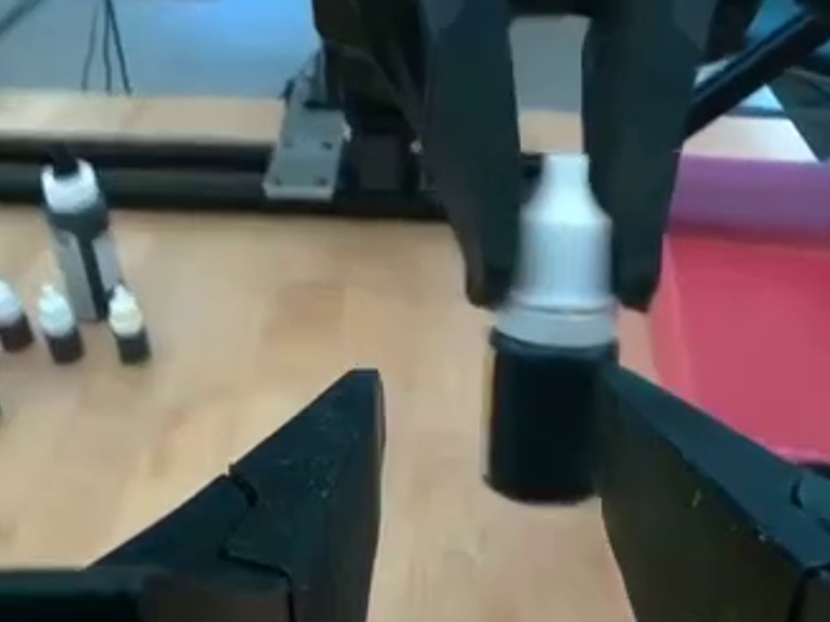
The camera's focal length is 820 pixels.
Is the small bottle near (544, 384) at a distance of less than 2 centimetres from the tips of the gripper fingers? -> yep
